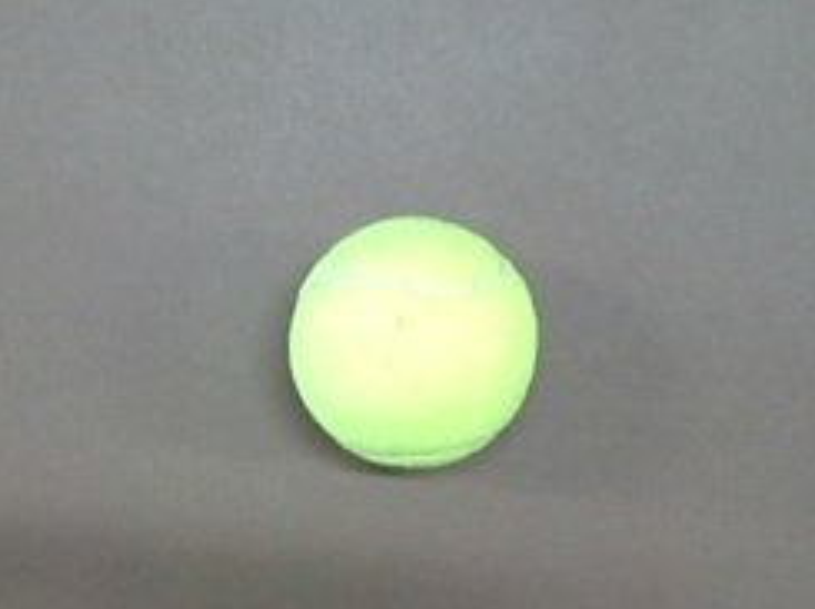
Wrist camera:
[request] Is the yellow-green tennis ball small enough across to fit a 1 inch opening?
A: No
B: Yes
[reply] A: No
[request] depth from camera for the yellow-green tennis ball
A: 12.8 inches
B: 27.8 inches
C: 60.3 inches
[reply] A: 12.8 inches
